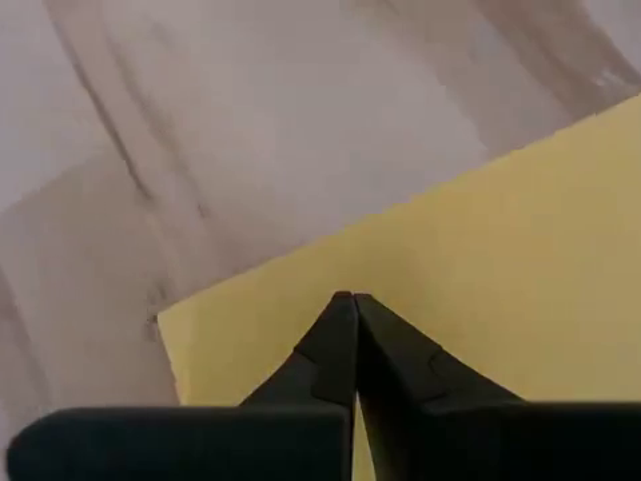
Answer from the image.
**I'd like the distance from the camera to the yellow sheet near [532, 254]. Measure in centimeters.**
10.3 cm

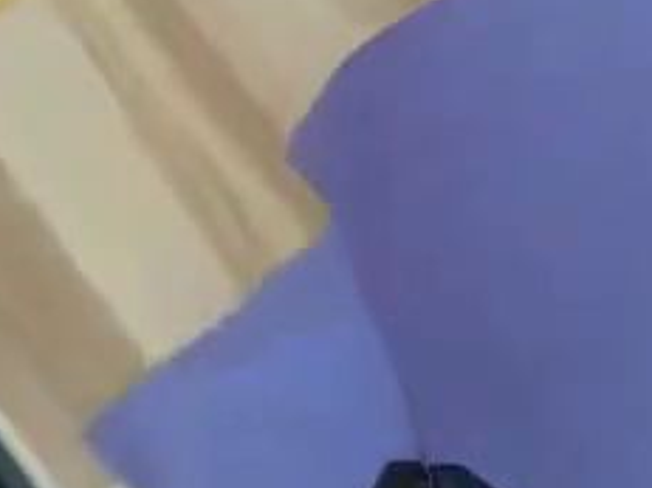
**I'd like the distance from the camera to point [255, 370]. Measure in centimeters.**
22.3 cm

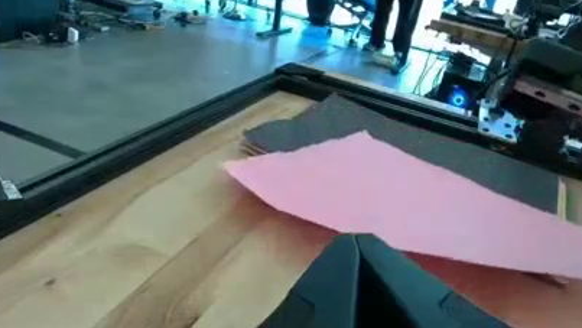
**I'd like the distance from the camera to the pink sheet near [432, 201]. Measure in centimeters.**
43.5 cm

